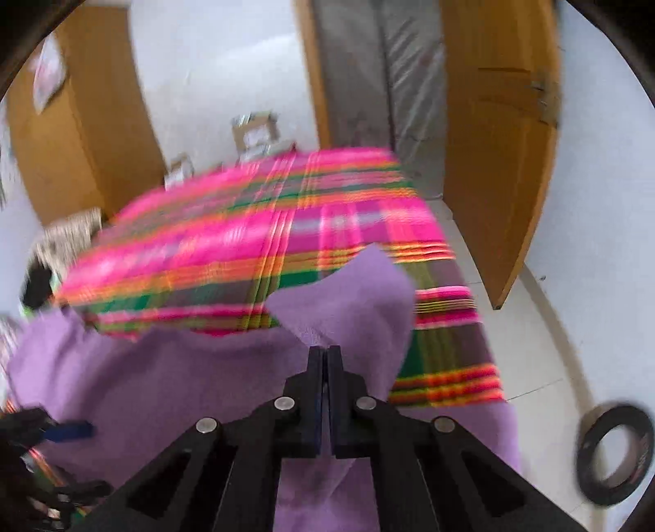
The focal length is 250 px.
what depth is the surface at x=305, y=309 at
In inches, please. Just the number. 7.4
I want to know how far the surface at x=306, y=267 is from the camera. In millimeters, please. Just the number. 247
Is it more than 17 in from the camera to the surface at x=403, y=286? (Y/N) N.
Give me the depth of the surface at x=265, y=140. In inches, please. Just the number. 42.0
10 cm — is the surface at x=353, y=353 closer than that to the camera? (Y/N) N.
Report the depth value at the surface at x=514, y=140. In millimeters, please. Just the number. 614
